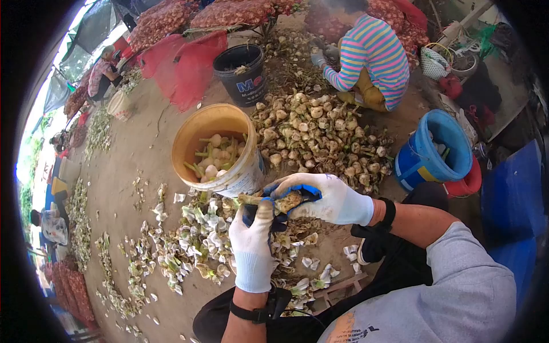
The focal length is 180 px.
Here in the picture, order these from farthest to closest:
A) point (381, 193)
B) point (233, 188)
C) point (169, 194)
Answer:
point (169, 194) → point (381, 193) → point (233, 188)

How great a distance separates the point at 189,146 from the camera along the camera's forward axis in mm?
642

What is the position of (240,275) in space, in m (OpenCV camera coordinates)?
(-0.072, 0.154, 0.236)

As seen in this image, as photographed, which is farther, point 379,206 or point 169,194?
point 169,194

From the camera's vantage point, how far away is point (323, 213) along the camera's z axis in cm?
26.6

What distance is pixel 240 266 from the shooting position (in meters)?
0.239

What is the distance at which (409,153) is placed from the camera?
73.1cm

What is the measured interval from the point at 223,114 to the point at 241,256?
574mm

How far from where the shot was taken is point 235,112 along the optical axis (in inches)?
24.44

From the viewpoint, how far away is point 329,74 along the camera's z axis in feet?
2.778

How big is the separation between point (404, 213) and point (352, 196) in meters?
0.109

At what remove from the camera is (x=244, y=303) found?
0.222 metres

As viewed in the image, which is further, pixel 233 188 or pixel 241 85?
pixel 241 85

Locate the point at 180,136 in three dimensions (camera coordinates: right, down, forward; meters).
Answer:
(-0.411, -0.154, 0.582)

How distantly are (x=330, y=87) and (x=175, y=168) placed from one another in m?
1.039

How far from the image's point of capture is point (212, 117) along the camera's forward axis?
25.89 inches

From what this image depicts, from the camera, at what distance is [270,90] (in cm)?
105.1

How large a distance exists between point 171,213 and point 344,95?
4.338ft

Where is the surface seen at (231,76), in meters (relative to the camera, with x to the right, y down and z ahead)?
(-0.283, -0.509, 0.764)

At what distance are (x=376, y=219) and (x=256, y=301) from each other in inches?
9.40

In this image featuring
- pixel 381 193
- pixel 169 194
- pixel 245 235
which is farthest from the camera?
pixel 169 194

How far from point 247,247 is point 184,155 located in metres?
0.554

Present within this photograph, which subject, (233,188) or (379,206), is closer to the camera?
(379,206)
